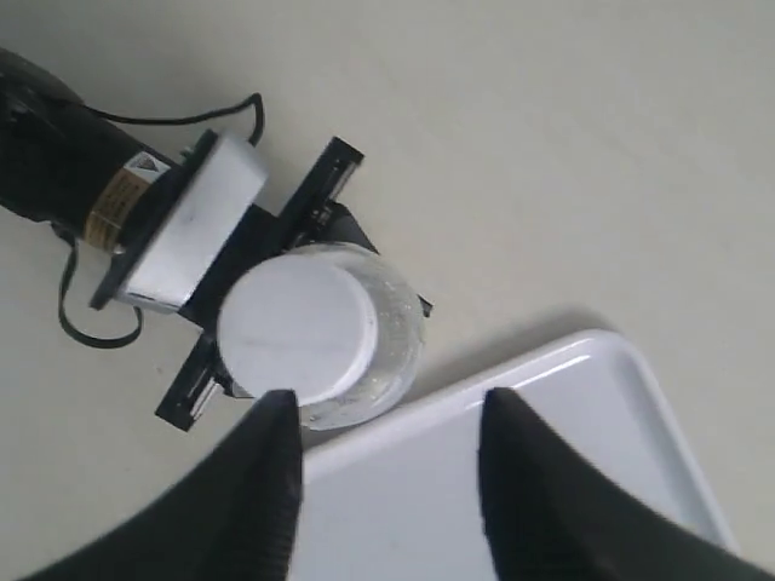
What left/right and up/down correction puts the label at column 130, row 182 dead ahead of the jaws? Reply in plain English.
Aligning the claw with the label at column 130, row 182 in the gripper's own frame takes 0.116 m left and 0.014 m up.

Q: how far are the fingertips from the white tray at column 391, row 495? Reply in plain English.
The distance from the fingertips to the white tray is 0.266 m.

How far forward, along the gripper's axis, is the label at column 130, row 182 from the tips of the jaws? Reply in plain English.
Only counting the approach direction, the label at column 130, row 182 is forward of the fingertip plane by 0.172 m.

